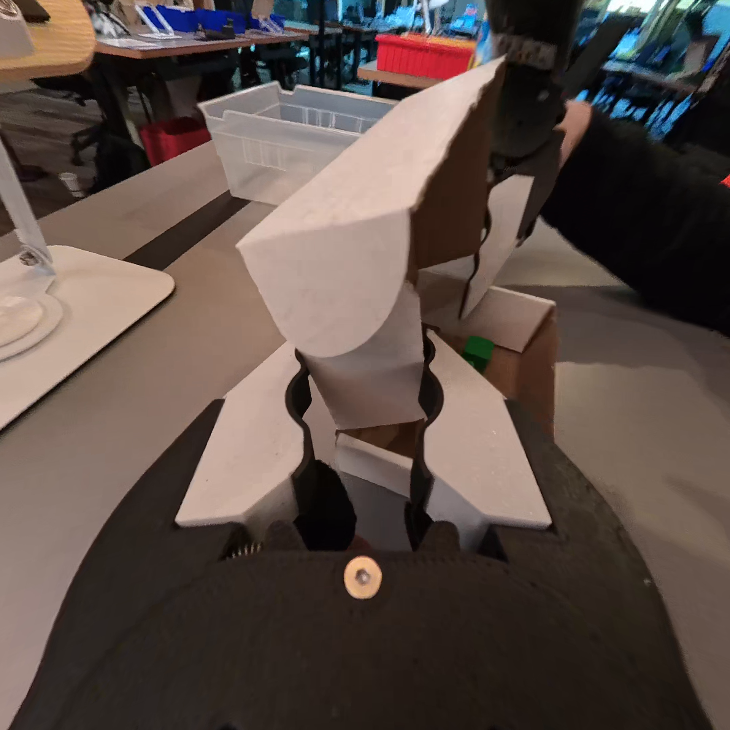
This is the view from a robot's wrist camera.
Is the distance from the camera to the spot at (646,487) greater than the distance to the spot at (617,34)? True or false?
false

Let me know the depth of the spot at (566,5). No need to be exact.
5 inches

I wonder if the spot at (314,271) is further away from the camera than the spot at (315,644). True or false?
true

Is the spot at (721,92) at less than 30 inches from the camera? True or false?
false

